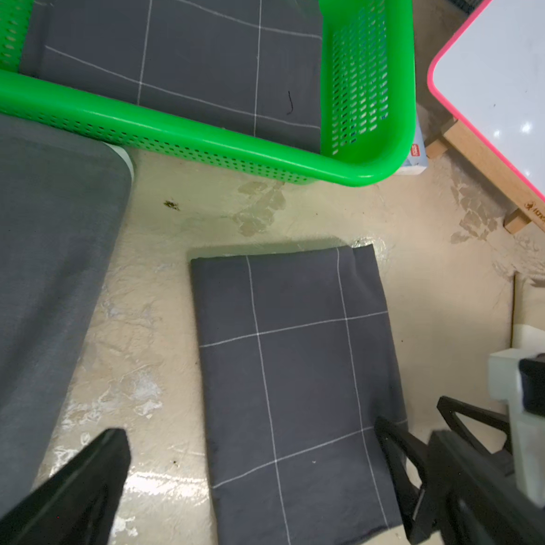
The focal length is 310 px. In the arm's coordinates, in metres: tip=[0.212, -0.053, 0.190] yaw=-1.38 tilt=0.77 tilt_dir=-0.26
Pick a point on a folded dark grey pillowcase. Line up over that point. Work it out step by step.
Folded dark grey pillowcase: pixel (298, 383)
Going straight down, the gripper lands at: (201, 379)
Offset right in the picture ≈ 0.080 m
Offset up in the picture ≈ -0.006 m
Picture right, in the arm's axes = (cos(yaw), sin(yaw)) = (cos(-1.38), sin(-1.38)) = (0.190, -0.982)
Picture up, in the arm's axes = (-sin(yaw), cos(yaw)) = (0.982, 0.190)
Move = offset right × picture right + offset up × picture up = 0.080 × (0.190, -0.982) + (-0.006) × (0.982, 0.190) = (0.009, -0.080) m
Goal = tip + move = (0.212, -0.053) + (0.009, -0.080) = (0.221, -0.133) m
Length of the move = √(0.009² + (-0.080)²) = 0.081 m
Lined up before the move (within 0.02 m)? 0.081 ≥ 0.02, so no
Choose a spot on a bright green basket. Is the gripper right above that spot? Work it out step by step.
Bright green basket: pixel (186, 135)
Going straight down, the gripper lands at: (201, 379)
Offset right in the picture ≈ -0.029 m
Offset up in the picture ≈ 0.141 m
Picture right, in the arm's axes = (cos(yaw), sin(yaw)) = (cos(-1.38), sin(-1.38)) = (0.190, -0.982)
Picture up, in the arm's axes = (-sin(yaw), cos(yaw)) = (0.982, 0.190)
Move = offset right × picture right + offset up × picture up = -0.029 × (0.190, -0.982) + 0.141 × (0.982, 0.190) = (0.133, 0.055) m
Goal = tip + move = (0.212, -0.053) + (0.133, 0.055) = (0.345, 0.002) m
Length of the move = √(0.133² + 0.055²) = 0.144 m
Lined up (within 0.02 m)? 0.144 ≥ 0.02, so no
